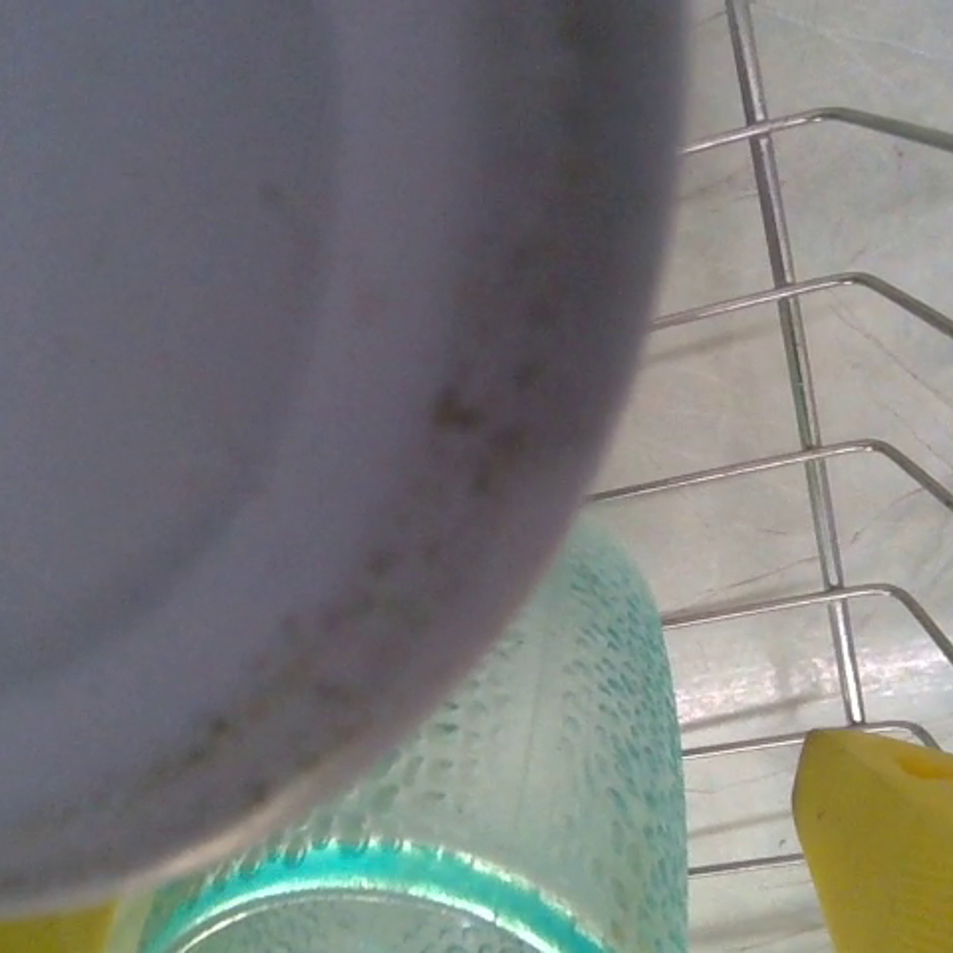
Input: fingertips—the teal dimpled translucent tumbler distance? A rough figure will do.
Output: About 27 millimeters.
